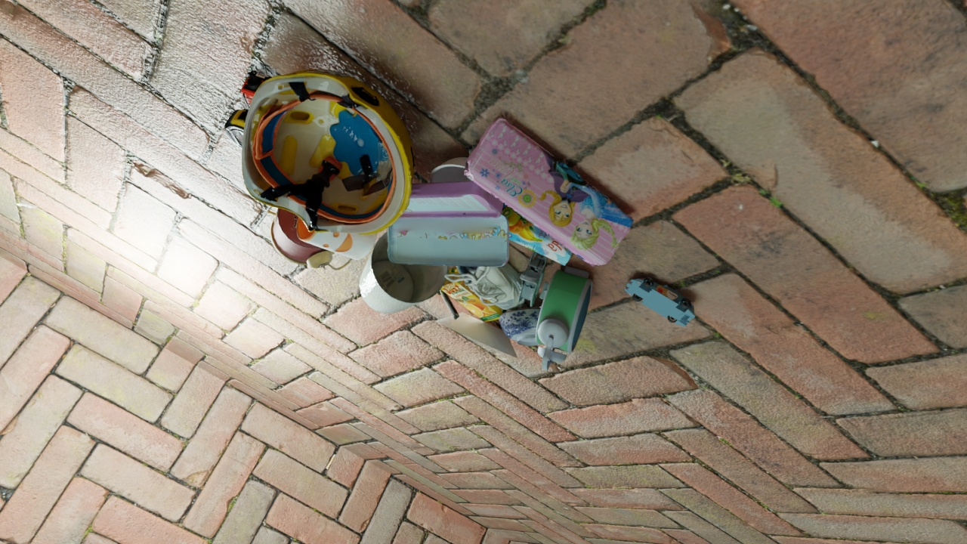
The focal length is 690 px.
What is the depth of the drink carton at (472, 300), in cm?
125.0
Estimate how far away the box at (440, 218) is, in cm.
99.0
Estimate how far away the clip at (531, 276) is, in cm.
110.2
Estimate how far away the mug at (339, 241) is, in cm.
113.4
